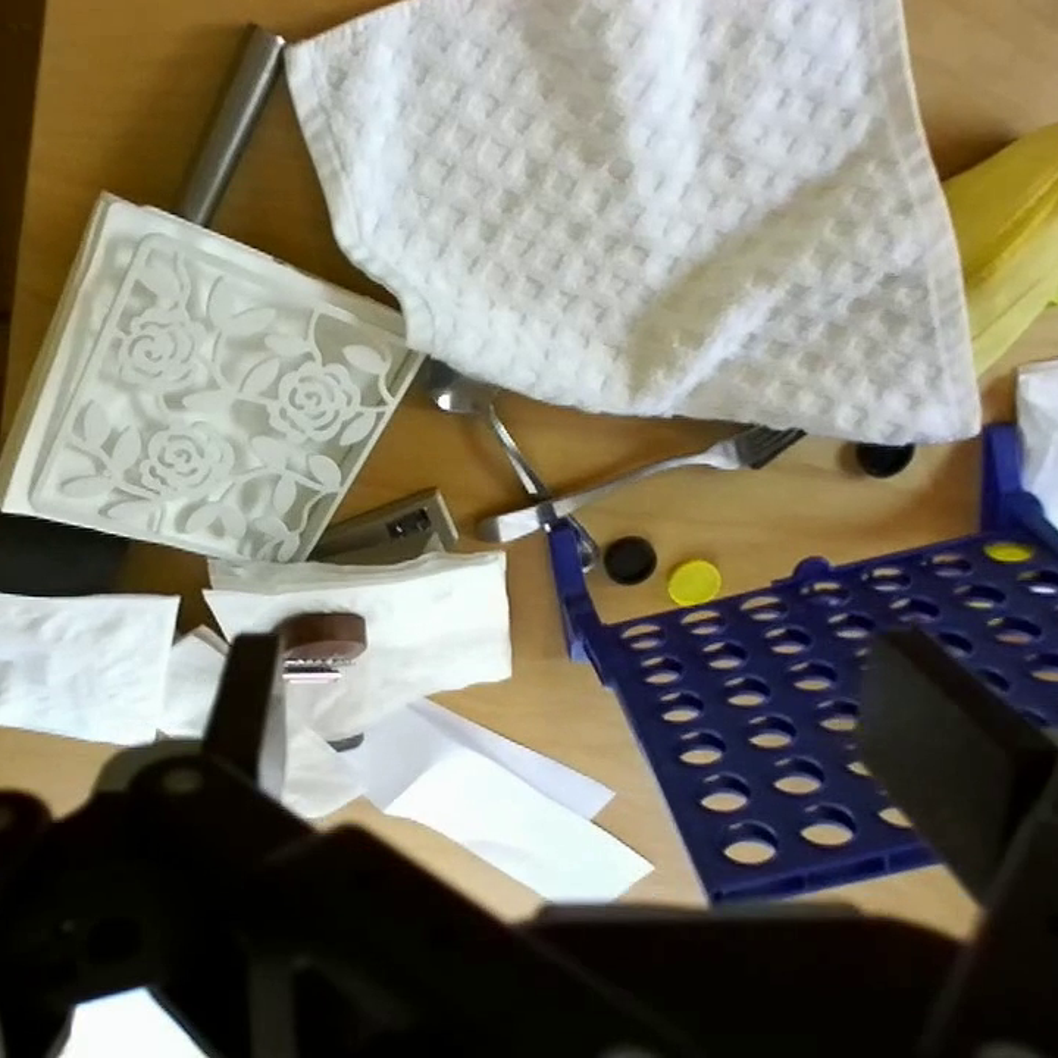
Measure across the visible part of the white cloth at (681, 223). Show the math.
Actual size ≈ 30.5 cm
Edge pixels: (331, 223), (951, 223)
Apparent size = 951 − 331 = 620 px
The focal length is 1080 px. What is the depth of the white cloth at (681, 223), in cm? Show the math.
Depth = focal length × actual size ÷ apparent size = 1080 × 30.5 ÷ 620 = 53.1 cm
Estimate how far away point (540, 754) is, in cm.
76.6
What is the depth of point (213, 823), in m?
0.108
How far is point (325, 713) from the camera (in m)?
0.663
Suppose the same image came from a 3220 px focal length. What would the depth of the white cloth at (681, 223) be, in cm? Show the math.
Depth = focal length × actual size ÷ apparent size = 3220 × 30.5 ÷ 620 = 158.4 cm
